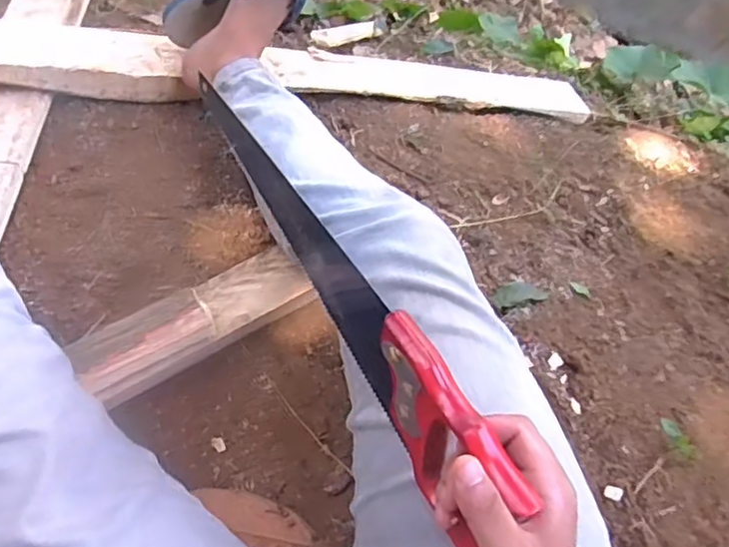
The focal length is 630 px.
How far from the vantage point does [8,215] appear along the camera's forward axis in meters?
0.69

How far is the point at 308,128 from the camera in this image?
0.66 meters

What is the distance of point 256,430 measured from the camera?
0.60 metres

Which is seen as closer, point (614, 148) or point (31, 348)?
point (31, 348)

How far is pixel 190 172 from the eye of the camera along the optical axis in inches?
29.45

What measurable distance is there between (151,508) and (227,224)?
0.37 meters

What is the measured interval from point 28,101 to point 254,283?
0.40 metres

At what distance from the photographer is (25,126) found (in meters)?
0.73

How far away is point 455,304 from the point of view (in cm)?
48.1

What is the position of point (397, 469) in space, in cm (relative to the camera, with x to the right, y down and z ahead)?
(2.3, 13.7, 45.0)

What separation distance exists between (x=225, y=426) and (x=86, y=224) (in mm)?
280

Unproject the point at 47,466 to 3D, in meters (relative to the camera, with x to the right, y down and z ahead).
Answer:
(-0.203, 0.124, 0.393)

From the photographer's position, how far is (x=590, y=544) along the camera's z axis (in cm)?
44.0

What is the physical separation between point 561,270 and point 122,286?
19.66 inches

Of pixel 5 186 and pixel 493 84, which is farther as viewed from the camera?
pixel 493 84

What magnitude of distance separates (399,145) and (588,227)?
266 mm

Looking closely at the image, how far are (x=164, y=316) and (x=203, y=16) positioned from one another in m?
0.43

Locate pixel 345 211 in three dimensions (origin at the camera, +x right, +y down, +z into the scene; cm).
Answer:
(-1.8, -5.5, 55.1)

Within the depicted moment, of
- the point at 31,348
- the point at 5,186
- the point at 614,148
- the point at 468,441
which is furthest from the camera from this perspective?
the point at 614,148

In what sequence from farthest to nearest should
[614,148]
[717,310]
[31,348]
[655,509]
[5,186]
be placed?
1. [614,148]
2. [717,310]
3. [5,186]
4. [655,509]
5. [31,348]

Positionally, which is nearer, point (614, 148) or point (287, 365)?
point (287, 365)

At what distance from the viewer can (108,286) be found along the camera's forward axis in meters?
0.64

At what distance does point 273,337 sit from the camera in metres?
0.64
